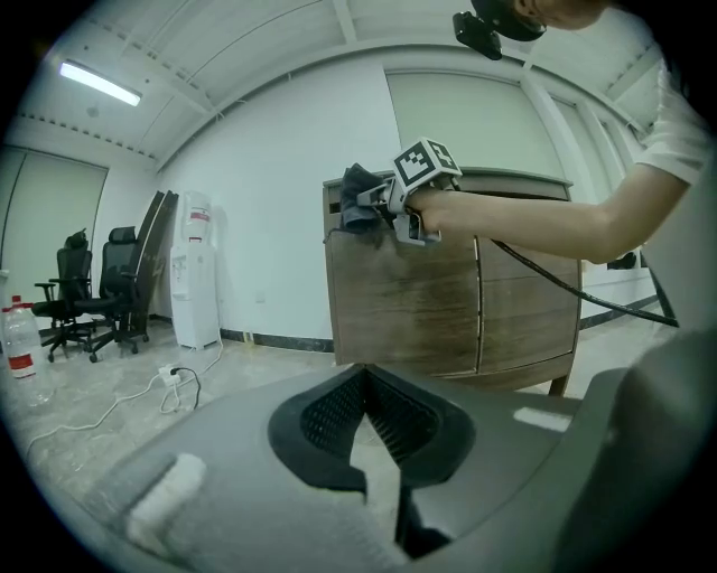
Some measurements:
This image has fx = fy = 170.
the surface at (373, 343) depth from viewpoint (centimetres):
41
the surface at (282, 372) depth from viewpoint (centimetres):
78
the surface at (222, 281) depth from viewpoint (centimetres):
118
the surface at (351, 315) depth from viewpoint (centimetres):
42
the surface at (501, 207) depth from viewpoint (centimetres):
19
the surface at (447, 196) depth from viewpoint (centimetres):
22
